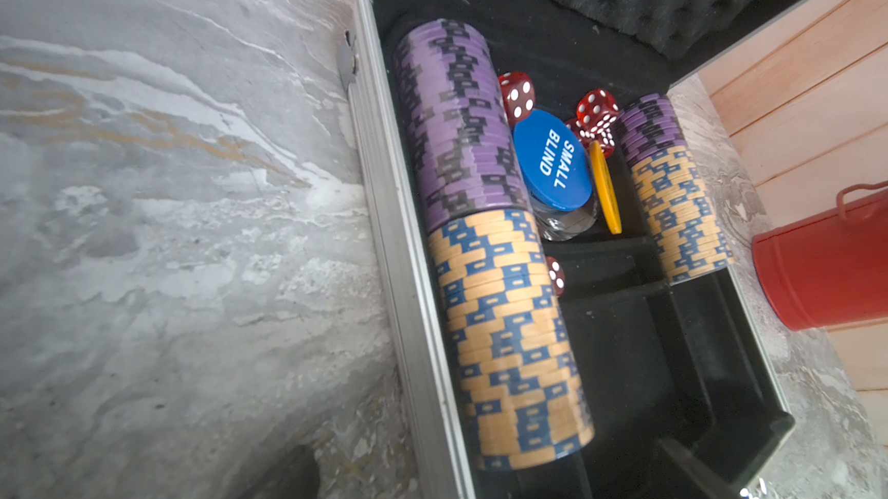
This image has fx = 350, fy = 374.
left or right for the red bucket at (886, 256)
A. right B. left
A. right

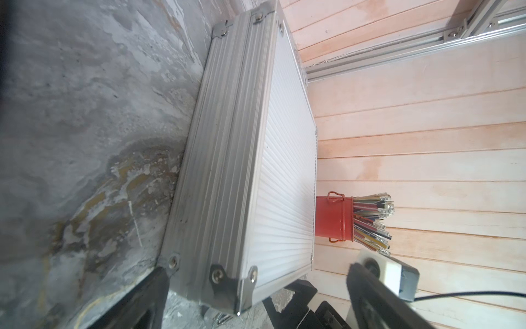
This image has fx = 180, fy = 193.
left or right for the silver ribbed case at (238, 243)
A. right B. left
B. left

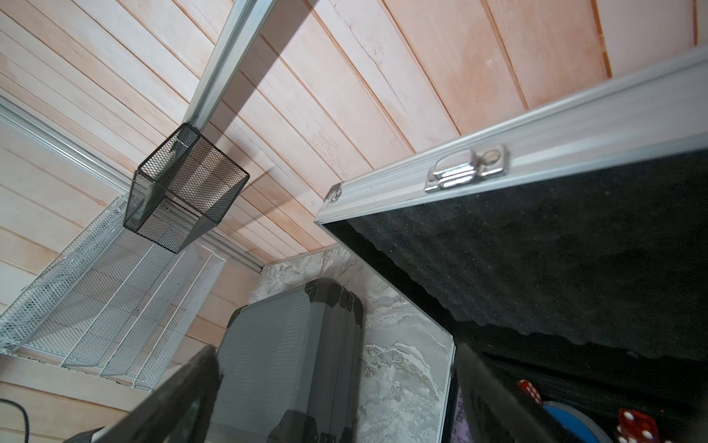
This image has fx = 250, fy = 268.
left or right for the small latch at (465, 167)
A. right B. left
A. right

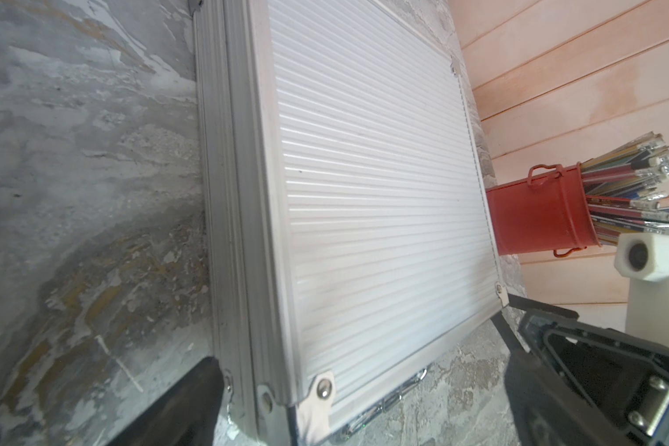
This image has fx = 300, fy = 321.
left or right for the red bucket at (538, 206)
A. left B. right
B. right

